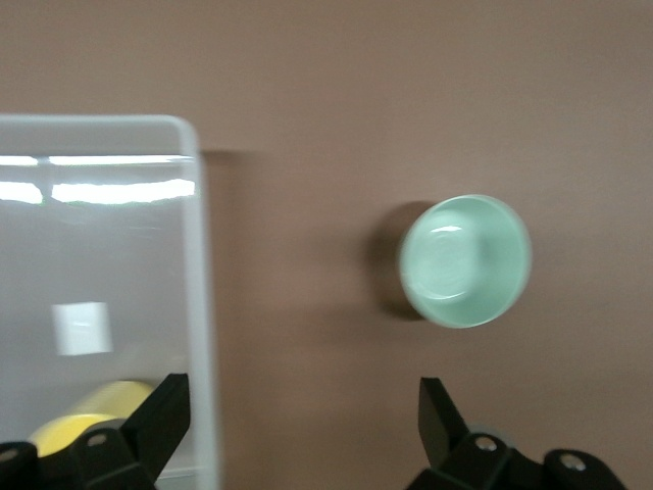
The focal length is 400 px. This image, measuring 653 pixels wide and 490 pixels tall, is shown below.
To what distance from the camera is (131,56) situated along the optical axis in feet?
1.10

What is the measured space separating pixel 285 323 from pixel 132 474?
11.44 inches

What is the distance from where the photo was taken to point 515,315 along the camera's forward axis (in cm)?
41.5

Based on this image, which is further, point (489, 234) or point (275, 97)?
point (489, 234)

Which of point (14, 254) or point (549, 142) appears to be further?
point (549, 142)

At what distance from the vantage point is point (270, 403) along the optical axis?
0.38 m

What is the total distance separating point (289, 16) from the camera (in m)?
0.35

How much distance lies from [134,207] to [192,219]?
0.05 meters

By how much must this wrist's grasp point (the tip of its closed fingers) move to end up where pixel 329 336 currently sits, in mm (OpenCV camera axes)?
(10, 22, 218)

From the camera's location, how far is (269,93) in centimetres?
35.7

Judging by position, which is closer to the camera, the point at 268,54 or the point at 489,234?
the point at 268,54

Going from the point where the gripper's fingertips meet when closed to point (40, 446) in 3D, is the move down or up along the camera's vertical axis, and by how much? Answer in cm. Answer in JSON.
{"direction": "down", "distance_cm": 7.7}

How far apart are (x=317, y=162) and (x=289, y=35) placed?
11.7 centimetres

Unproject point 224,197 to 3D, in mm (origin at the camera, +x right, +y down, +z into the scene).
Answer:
(-95, -47, 357)

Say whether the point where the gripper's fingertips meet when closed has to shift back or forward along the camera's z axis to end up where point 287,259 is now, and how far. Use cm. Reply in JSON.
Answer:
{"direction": "forward", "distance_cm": 20.6}

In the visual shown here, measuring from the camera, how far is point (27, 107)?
0.33 metres

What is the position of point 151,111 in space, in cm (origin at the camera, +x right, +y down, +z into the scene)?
(-15.5, -12.0, 34.2)

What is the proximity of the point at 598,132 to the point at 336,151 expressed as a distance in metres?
0.28

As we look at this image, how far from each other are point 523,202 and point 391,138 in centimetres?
15.6

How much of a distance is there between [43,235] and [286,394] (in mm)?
257

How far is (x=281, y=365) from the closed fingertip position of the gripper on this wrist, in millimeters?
221

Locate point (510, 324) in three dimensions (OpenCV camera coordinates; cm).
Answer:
(19.1, 7.9, 41.4)

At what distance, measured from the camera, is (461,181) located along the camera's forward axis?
394 millimetres

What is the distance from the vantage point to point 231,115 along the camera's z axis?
353mm

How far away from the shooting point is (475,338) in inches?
16.10
